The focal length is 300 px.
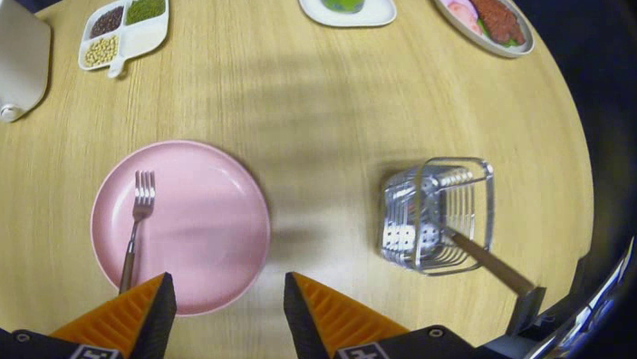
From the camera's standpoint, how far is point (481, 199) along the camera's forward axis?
0.319 meters

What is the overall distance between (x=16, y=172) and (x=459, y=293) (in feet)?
2.173

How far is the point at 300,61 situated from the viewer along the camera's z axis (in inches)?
13.23

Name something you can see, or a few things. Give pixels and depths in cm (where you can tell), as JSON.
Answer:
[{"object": "pink plate", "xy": [181, 227], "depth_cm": 29.3}, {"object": "wire cutlery holder", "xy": [438, 215]}]

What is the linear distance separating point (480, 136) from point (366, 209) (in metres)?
0.181

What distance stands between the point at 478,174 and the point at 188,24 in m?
0.451

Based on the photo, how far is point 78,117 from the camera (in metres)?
0.309

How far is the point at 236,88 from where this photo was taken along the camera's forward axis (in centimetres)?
32.9

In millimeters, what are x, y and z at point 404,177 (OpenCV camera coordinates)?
(80, -1, 266)

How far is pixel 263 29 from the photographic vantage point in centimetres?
34.3

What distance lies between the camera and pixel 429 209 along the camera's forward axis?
0.289m

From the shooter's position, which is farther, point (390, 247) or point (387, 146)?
point (387, 146)

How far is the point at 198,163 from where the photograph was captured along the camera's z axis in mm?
302

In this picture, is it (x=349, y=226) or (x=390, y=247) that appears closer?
(x=390, y=247)

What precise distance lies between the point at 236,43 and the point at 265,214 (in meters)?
0.254

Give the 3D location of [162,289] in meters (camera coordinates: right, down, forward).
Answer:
(-0.069, 0.062, 0.118)

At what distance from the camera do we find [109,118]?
0.313m

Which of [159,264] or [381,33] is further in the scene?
[381,33]
